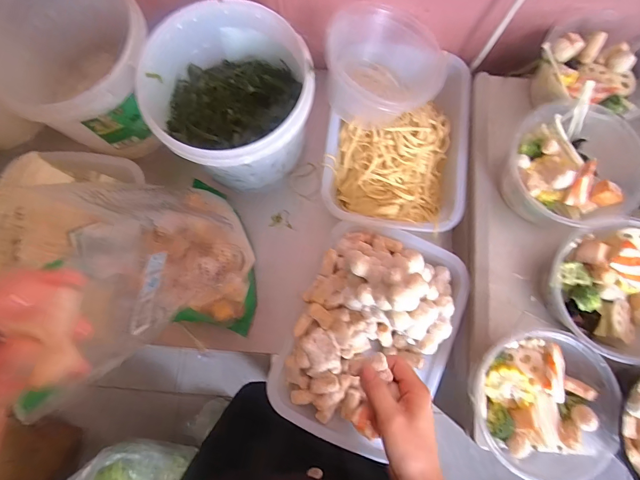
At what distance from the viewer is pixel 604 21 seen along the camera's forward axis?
20.11 inches

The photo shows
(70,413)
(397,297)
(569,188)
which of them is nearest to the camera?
(397,297)

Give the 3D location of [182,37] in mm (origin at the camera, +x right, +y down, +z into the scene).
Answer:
(-184, -270, 479)

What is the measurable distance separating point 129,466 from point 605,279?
1.145 m

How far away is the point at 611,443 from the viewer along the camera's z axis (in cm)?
38.9

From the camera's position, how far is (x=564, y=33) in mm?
501

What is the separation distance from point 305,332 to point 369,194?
22.8 cm

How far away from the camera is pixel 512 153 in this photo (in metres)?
0.458

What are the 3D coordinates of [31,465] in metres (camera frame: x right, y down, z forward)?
(-0.886, 0.693, 1.101)

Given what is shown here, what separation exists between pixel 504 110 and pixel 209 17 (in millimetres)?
450

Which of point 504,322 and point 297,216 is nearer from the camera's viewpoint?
point 504,322

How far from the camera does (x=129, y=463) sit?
3.146 feet

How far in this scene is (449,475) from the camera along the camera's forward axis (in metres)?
1.327

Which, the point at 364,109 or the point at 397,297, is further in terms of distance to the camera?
the point at 364,109

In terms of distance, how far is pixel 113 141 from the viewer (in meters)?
0.545

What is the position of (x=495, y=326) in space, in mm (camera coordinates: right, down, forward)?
(237, 116, 485)

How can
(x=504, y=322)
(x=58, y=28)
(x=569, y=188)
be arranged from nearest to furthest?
(x=569, y=188) < (x=504, y=322) < (x=58, y=28)

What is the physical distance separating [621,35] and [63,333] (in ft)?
2.480

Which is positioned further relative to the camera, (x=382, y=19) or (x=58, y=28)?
(x=58, y=28)

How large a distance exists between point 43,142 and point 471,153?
730 mm

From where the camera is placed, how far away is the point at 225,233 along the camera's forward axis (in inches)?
17.56

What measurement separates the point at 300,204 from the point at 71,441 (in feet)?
4.275

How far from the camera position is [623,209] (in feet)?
1.422
